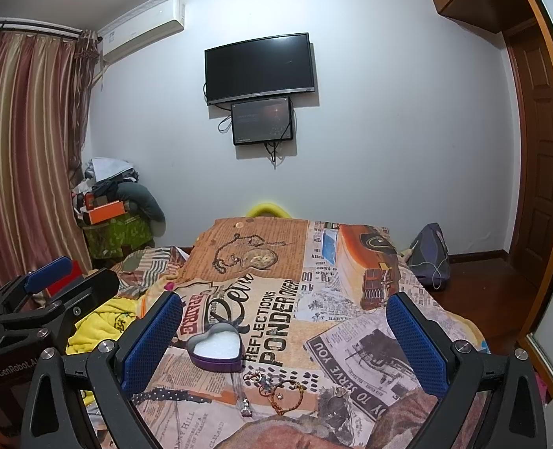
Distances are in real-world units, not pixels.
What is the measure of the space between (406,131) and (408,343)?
1.684 m

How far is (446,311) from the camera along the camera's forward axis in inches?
16.94

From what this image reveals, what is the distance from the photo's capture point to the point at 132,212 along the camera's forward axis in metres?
1.621

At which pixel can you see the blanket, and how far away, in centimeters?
(101, 327), 50.4 centimeters

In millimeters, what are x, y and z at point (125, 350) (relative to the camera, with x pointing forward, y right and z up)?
(64, -53, -44)

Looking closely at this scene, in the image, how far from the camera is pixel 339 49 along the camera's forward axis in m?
1.287

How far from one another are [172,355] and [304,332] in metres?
0.257

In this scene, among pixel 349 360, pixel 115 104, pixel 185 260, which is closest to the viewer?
pixel 349 360

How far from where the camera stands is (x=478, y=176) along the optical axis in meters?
1.359

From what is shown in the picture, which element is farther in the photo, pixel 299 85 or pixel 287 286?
pixel 299 85

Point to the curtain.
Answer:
(22, 156)

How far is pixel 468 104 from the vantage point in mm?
1213

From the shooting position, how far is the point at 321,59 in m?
1.334

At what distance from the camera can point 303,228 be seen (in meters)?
0.978

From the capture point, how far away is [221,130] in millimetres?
1593

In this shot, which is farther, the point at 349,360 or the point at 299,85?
the point at 299,85

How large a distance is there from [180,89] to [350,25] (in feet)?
4.362

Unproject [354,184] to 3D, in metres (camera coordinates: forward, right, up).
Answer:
(1.566, 0.523, 0.273)

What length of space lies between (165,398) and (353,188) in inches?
61.41
